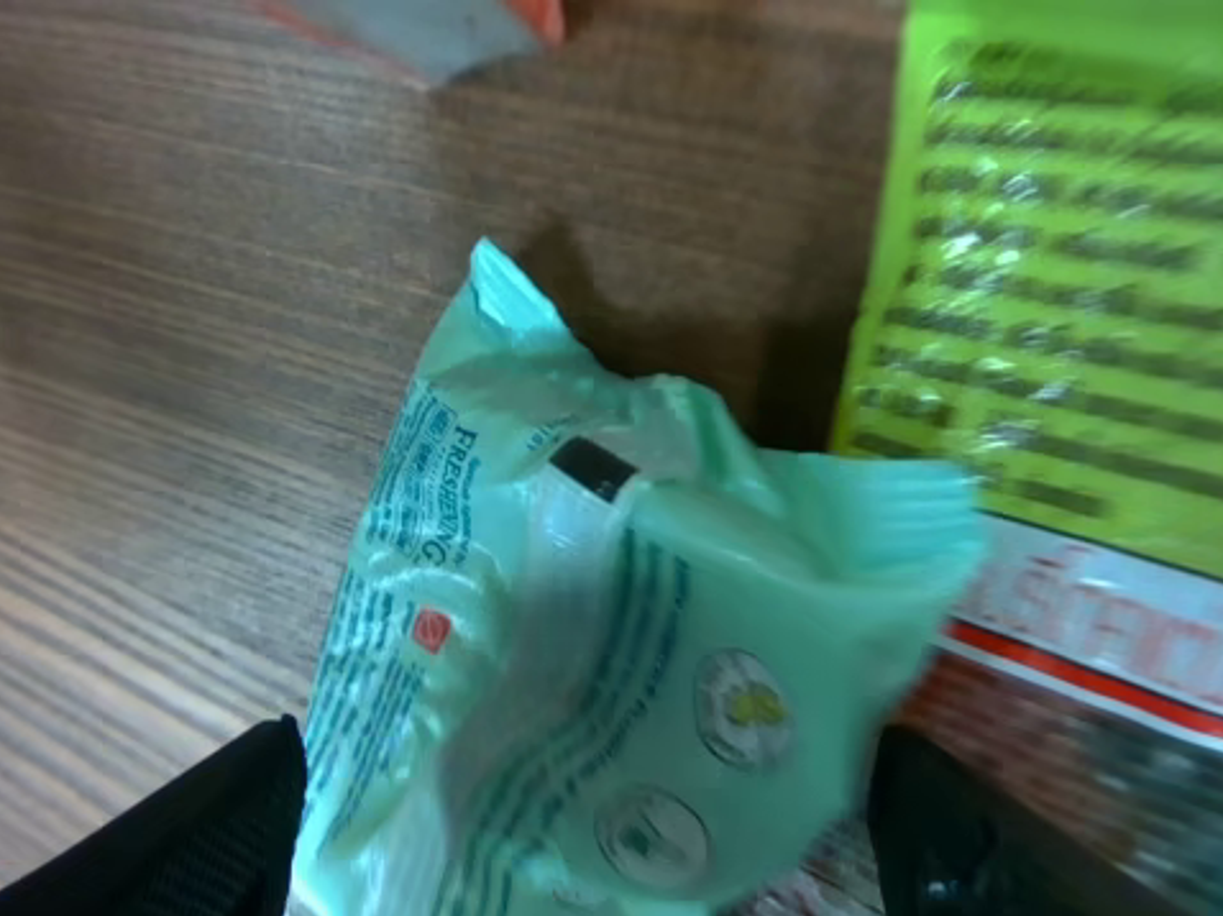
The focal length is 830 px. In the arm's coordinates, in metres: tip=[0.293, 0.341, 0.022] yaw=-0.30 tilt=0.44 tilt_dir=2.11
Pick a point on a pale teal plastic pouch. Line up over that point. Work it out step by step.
Pale teal plastic pouch: pixel (640, 602)
Spot straight below the gripper: (584, 763)
Offset right in the image ~ 0.007 m
Offset up in the image ~ 0.020 m
Image right, in the arm's axes = (cos(yaw), sin(yaw)) = (cos(-0.30), sin(-0.30)) = (0.955, -0.296)
Image up, in the arm's axes = (-sin(yaw), cos(yaw)) = (0.296, 0.955)
Move = offset right * image right + offset up * image up = 0.007 * (0.955, -0.296) + 0.020 * (0.296, 0.955) = (0.013, 0.017) m
New position = tip + move = (0.293, 0.341) + (0.013, 0.017) = (0.306, 0.358) m
Distance to move = sqrt(0.013**2 + 0.017**2) = 0.021 m
Lined up before moving (within 0.02 m)? 0.021 >= 0.02, so no
